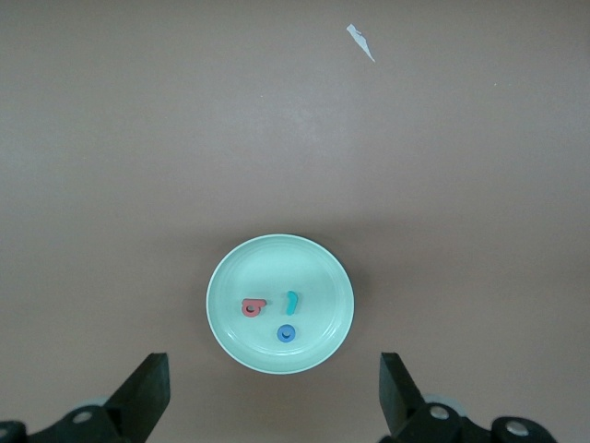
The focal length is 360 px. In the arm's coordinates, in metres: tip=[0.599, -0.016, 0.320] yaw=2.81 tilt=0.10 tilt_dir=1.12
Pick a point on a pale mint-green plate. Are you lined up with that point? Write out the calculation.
Pale mint-green plate: at (273, 265)
Going straight down, the gripper lands at: (293, 227)
Gap right in the picture ≈ -0.028 m
Gap up in the picture ≈ -0.052 m
Picture right, in the arm's axes = (cos(yaw), sin(yaw)) = (cos(2.81), sin(2.81)) = (-0.946, 0.326)
Picture up, in the arm's axes = (-sin(yaw), cos(yaw)) = (-0.326, -0.946)
Move = gap right · picture right + gap up · picture up = -0.028 · (-0.946, 0.326) + (-0.052) · (-0.326, -0.946) = (0.043, 0.040) m
Goal = tip + move = (0.599, -0.016) + (0.043, 0.040) = (0.642, 0.024) m
Distance to move = √(0.043² + 0.040²) = 0.059 m
Lined up (within 0.02 m)? 0.059 ≥ 0.02, so no
